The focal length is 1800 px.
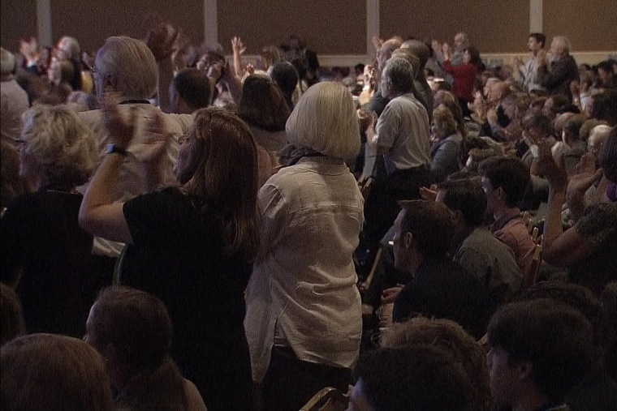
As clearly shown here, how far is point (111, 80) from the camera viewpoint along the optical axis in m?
5.57

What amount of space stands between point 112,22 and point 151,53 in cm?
2374

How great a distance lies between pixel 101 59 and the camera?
18.3ft

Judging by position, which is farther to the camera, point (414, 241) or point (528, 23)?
point (528, 23)

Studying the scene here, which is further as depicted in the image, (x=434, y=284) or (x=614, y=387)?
(x=434, y=284)

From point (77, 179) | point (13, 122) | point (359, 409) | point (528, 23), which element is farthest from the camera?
point (528, 23)

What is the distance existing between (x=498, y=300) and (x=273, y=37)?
2295 centimetres

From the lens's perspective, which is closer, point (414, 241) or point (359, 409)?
point (359, 409)

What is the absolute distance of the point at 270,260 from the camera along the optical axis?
5.41 m

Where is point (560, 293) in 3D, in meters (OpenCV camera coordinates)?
(0.66, 0.23, 4.72)

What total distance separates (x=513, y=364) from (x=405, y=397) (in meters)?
0.88

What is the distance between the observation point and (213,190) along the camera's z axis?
15.0ft

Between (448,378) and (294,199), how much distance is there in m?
2.12

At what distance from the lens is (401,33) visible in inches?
1118

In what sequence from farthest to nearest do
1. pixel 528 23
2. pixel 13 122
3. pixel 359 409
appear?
1. pixel 528 23
2. pixel 13 122
3. pixel 359 409

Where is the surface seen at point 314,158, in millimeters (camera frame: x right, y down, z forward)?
(19, -143, 5471)

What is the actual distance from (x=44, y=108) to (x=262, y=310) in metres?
0.93

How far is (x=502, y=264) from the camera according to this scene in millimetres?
6292

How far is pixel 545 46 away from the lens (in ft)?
88.5

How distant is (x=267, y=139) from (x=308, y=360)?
2.39 meters

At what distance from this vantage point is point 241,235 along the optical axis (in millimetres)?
4675

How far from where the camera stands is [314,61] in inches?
943

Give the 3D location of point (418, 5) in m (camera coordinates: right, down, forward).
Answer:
(1.73, -3.15, 28.23)
